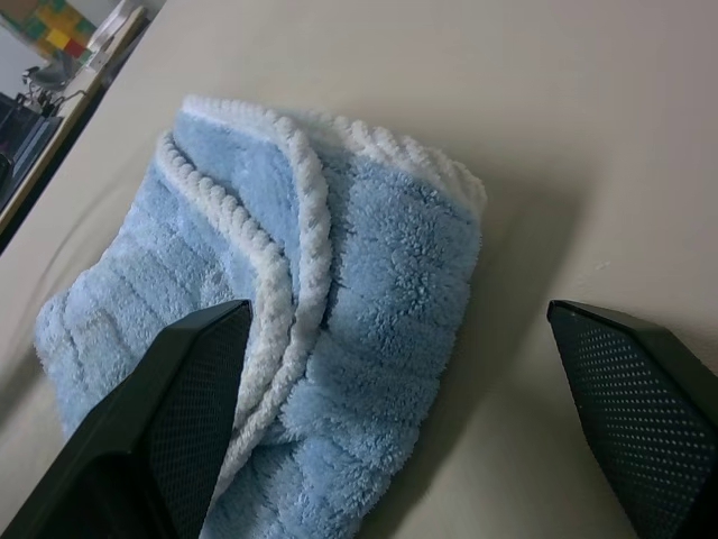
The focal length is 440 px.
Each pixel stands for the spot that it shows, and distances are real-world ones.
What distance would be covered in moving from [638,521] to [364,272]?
6.5cm

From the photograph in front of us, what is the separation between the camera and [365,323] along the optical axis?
9.6 centimetres

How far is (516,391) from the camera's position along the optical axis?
9.7 centimetres

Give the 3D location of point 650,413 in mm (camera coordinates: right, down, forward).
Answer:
(46, 22, 68)

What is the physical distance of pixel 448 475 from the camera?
9.6cm

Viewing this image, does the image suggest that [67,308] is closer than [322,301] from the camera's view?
No

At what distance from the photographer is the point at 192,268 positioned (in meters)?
0.157

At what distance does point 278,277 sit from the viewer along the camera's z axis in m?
0.110

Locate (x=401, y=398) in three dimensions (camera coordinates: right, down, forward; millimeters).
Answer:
(11, 29, 100)

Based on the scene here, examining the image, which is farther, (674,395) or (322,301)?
(322,301)

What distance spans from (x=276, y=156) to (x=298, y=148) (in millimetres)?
11

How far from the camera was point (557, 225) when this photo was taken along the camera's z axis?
10.9 cm

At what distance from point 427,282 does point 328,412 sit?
3.7 cm

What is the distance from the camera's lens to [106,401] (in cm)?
6.2

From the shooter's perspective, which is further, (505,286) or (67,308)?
(67,308)

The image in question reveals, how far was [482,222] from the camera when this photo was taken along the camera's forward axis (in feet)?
0.397

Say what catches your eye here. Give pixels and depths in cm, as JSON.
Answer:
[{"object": "towel", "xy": [337, 271], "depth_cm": 10.1}]

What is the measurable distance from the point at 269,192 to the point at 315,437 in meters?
0.063
